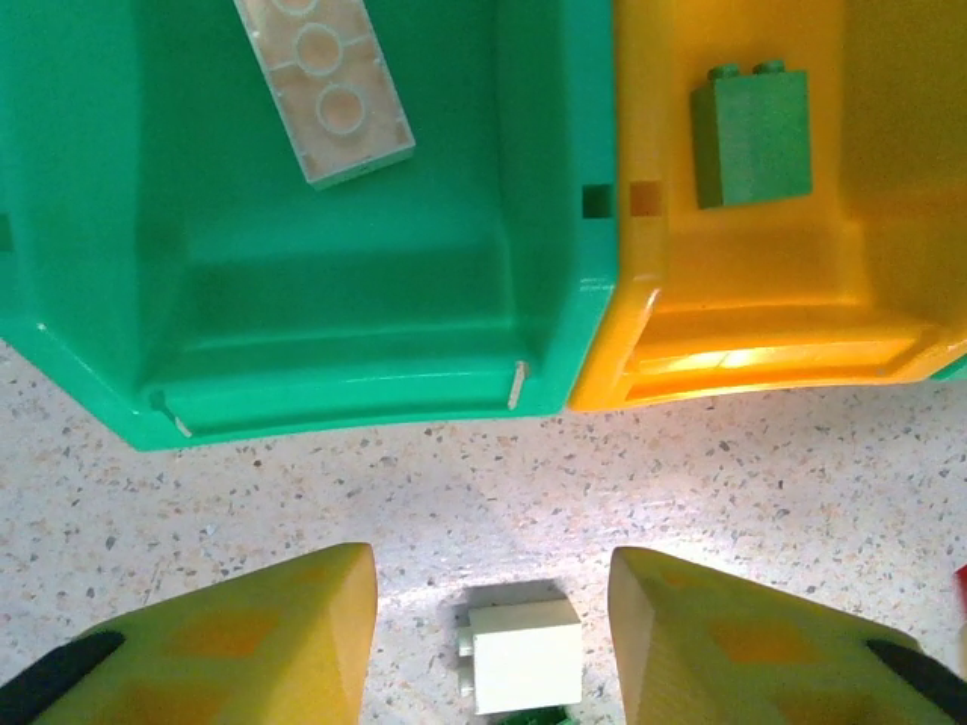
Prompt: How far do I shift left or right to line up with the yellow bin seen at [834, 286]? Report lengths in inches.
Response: Right 4.7 inches

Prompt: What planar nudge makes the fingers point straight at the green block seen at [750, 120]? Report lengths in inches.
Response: Right 3.1 inches and up 2.3 inches

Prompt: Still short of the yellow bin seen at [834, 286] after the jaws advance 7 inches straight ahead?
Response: Nope

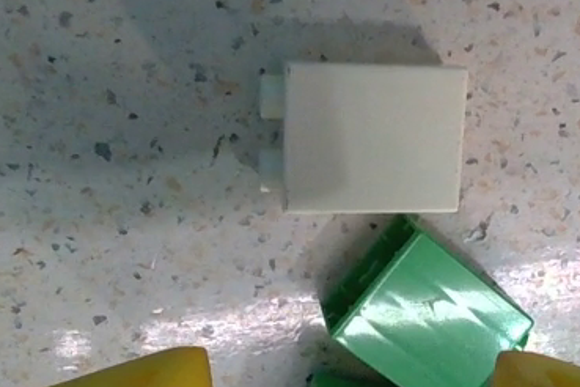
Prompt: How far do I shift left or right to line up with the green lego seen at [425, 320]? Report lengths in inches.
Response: Right 0.7 inches

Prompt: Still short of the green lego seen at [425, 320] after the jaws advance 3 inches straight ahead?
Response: Nope

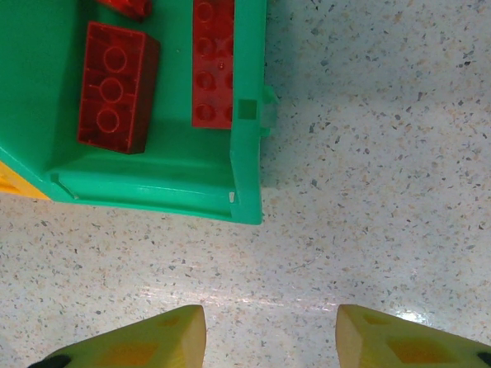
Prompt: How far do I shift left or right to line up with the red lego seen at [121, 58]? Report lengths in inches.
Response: Left 3.1 inches

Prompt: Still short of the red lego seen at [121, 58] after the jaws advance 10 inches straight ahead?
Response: Nope

